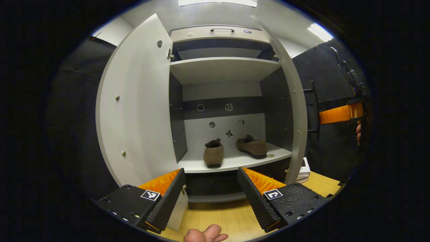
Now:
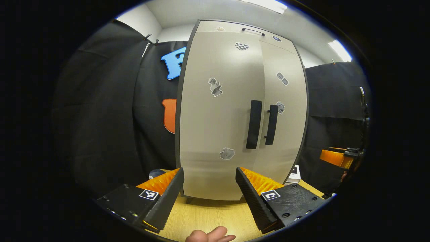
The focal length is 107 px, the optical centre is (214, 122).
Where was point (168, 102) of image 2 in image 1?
hidden
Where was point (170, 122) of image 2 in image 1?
hidden
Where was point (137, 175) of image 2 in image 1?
hidden
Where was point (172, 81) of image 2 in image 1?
hidden
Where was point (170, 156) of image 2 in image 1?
hidden
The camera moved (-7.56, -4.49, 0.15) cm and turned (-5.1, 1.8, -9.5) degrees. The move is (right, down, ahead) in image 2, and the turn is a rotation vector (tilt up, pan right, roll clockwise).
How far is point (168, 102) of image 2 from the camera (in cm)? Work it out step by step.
Match in image 1: hidden, so can't triangulate
Estimated depth ≈ 77.8 cm
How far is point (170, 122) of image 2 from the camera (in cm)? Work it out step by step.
Match in image 1: hidden, so can't triangulate
Estimated depth ≈ 80.1 cm
